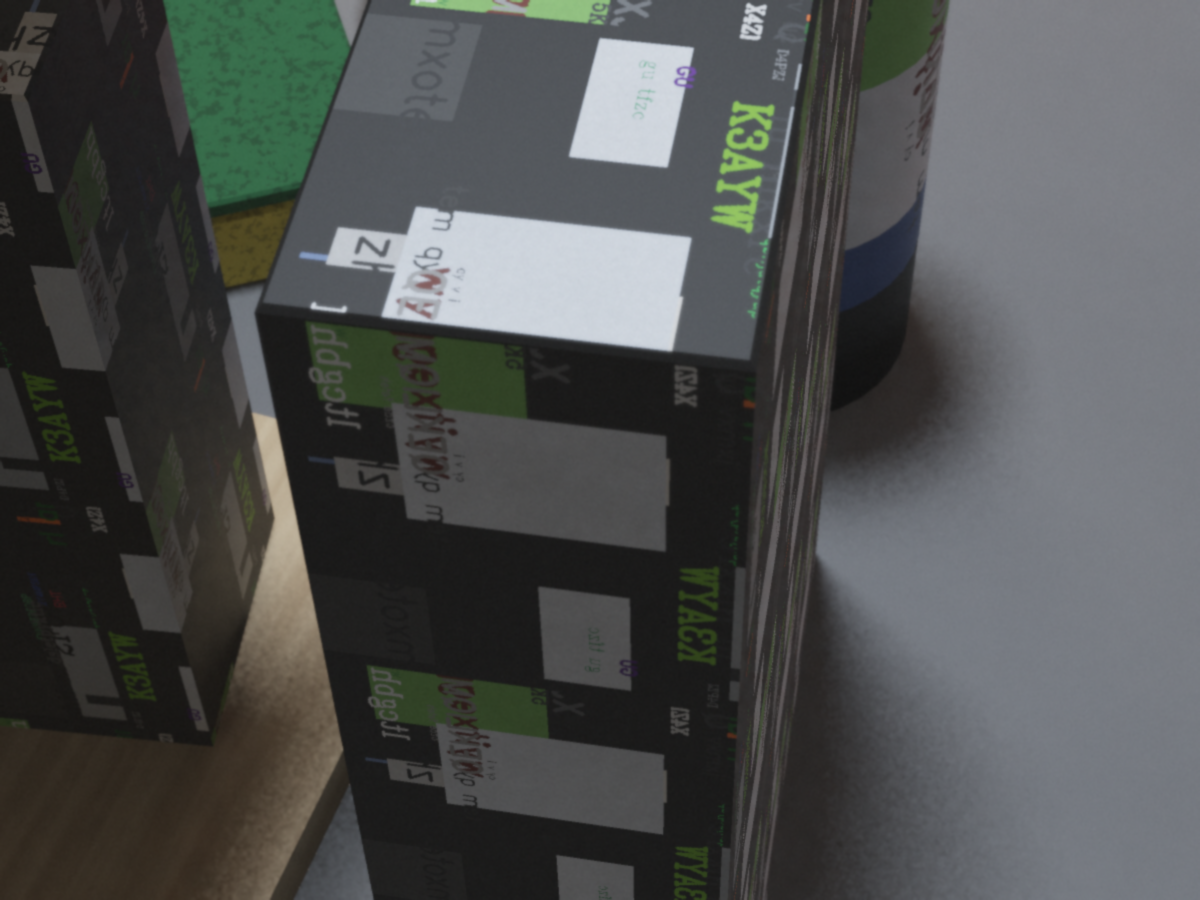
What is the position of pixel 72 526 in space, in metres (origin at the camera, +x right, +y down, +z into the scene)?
(-0.108, 0.016, 0.463)

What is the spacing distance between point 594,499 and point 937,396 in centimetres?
38.2

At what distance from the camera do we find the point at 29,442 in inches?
17.42

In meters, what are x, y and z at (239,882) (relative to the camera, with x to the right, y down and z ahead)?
(-0.080, 0.097, 0.505)

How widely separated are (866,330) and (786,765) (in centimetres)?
12.0

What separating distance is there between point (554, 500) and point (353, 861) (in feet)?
0.993

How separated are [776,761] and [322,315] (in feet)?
0.819

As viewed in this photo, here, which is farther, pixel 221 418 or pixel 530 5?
pixel 221 418

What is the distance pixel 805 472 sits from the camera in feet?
1.343

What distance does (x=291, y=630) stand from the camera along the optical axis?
54.7cm

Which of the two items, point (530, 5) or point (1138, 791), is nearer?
point (530, 5)

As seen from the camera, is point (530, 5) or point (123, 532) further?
point (123, 532)

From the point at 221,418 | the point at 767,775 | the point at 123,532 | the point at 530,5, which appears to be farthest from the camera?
the point at 221,418

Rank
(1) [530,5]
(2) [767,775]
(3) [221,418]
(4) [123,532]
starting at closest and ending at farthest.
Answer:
1. (1) [530,5]
2. (2) [767,775]
3. (4) [123,532]
4. (3) [221,418]

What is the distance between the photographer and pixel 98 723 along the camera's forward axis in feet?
1.720

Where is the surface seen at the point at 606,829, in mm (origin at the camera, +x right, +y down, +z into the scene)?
(1, 49, 294)

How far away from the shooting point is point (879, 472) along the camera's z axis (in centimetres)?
59.4

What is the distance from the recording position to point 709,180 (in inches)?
9.24

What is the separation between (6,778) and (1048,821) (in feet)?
0.795

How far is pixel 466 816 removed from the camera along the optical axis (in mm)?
298

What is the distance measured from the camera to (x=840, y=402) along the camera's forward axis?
606 millimetres

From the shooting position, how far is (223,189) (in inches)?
24.23

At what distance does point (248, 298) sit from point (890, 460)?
186mm
